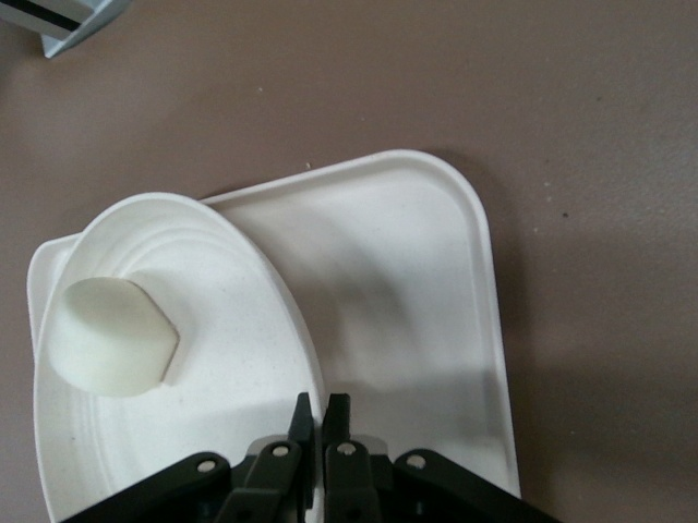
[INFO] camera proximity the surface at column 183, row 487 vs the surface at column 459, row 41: The surface at column 183, row 487.
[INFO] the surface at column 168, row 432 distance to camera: 21 cm.
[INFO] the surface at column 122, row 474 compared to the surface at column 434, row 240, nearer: The surface at column 434, row 240.
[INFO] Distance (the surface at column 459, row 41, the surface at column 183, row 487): 17 cm.
